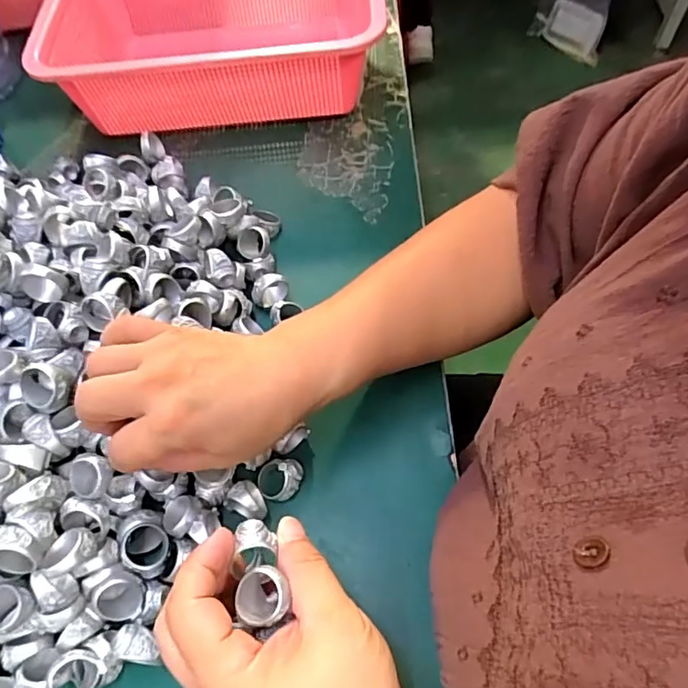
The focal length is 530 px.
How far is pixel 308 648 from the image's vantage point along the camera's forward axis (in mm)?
199

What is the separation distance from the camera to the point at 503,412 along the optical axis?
0.252 metres

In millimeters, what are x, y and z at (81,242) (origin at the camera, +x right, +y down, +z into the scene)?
(-170, -64, 352)

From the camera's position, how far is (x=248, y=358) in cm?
28.1

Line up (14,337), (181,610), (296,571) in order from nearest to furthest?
(181,610) < (296,571) < (14,337)

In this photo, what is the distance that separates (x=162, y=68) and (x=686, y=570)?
0.473 metres

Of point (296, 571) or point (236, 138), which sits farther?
point (236, 138)

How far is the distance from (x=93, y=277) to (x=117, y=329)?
6.1 cm

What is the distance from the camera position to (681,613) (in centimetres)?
15.2

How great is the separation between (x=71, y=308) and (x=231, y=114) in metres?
0.266

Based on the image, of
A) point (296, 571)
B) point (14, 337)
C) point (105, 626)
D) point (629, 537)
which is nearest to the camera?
point (629, 537)

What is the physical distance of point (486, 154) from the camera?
1.700 m

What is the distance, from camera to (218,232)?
1.337 feet

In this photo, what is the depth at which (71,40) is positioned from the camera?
1.771 ft

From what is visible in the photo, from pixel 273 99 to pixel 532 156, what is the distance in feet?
0.885

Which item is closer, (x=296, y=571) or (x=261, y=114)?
(x=296, y=571)

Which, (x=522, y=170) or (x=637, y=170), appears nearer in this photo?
(x=637, y=170)

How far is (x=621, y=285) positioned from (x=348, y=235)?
25.8 centimetres

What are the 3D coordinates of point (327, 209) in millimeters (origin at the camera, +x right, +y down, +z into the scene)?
(-14, -111, 459)

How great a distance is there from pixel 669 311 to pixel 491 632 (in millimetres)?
149

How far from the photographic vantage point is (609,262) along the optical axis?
238 mm

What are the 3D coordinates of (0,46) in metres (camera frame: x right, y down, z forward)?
(-0.346, -0.296, 0.568)

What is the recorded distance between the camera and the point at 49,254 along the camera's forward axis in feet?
1.145
